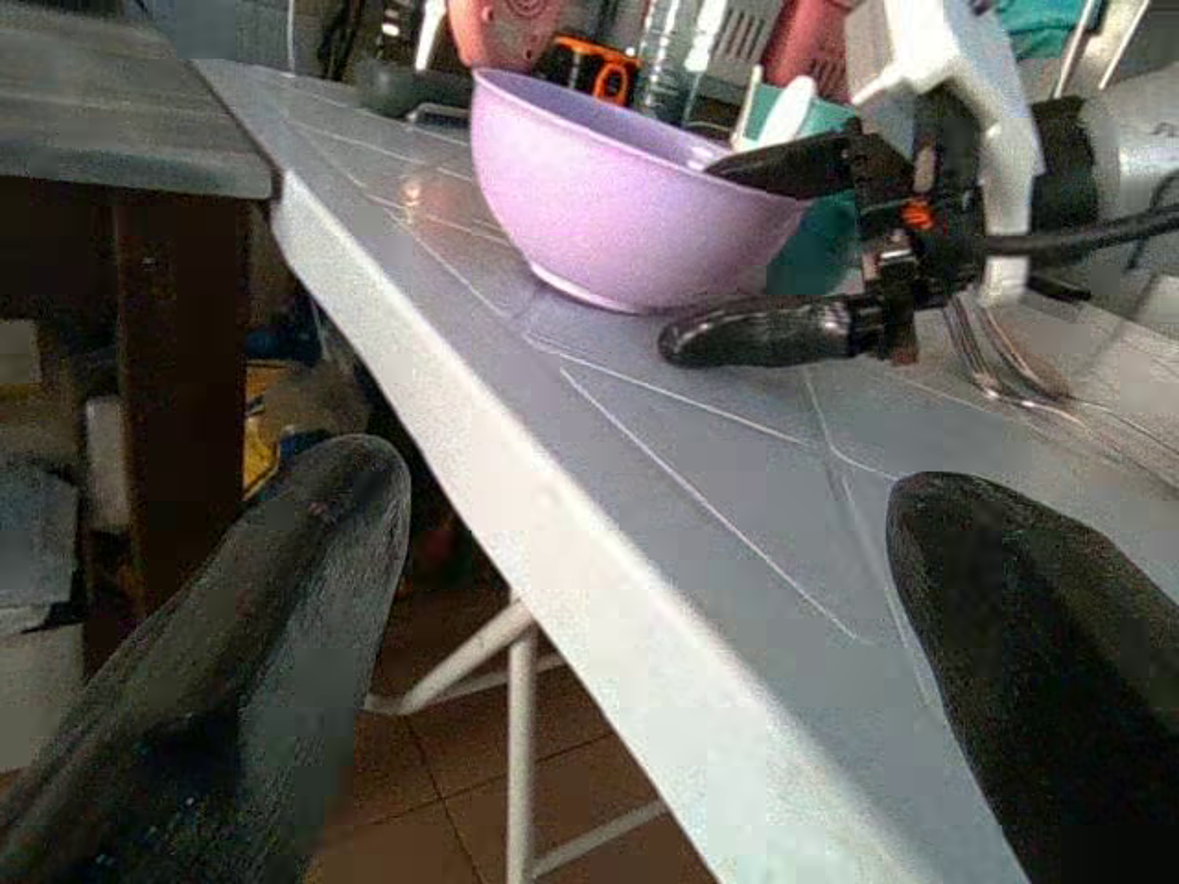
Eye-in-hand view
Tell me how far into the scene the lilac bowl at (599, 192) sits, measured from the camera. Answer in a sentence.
The lilac bowl at (599, 192) is at a depth of 25.4 cm.
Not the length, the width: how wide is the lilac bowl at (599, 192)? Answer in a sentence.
Width-wise, the lilac bowl at (599, 192) comes in at 11.8 cm.
